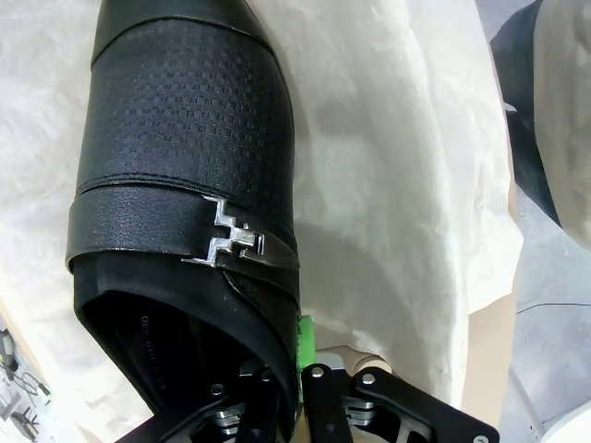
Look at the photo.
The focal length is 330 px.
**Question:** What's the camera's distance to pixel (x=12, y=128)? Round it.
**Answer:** 22 centimetres

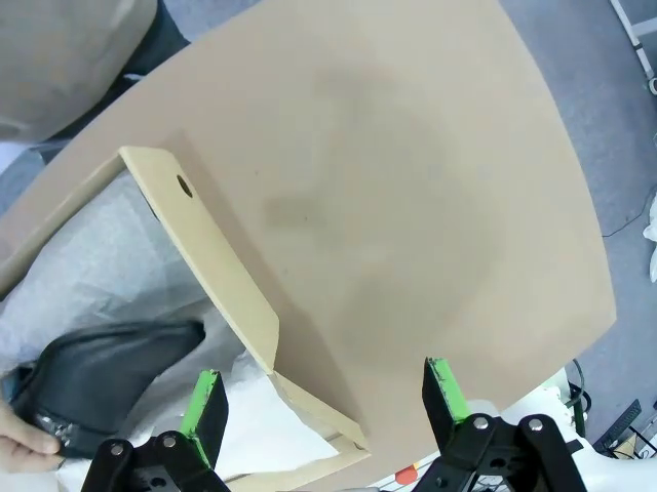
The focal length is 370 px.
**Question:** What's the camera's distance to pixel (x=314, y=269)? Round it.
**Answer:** 39 centimetres

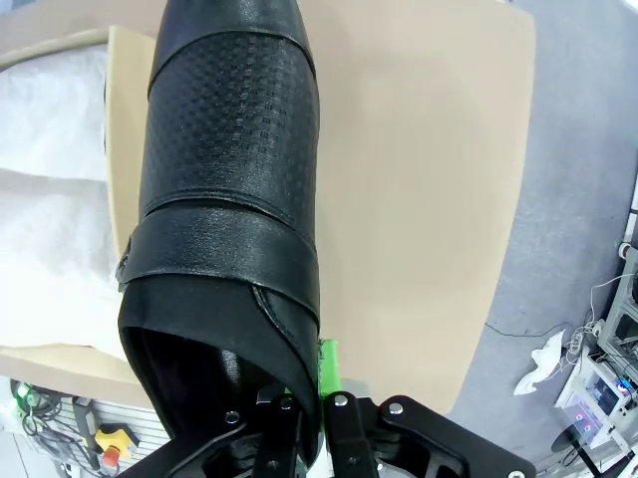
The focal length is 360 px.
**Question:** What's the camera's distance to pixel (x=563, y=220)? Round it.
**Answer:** 139 centimetres

